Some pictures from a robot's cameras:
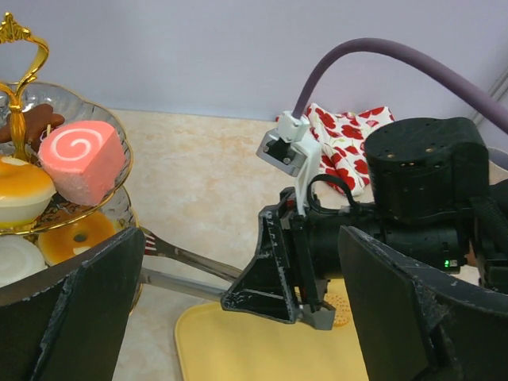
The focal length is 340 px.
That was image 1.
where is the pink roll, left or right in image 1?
left
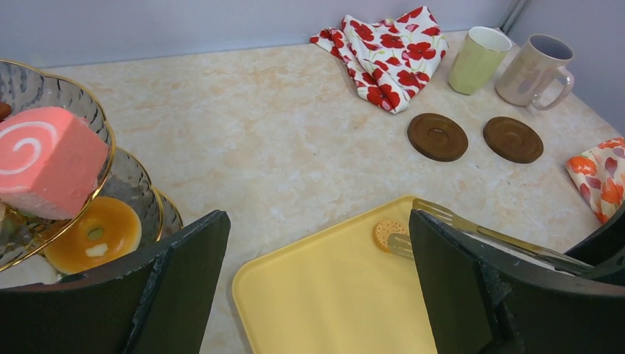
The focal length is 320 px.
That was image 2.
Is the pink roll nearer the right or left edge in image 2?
left
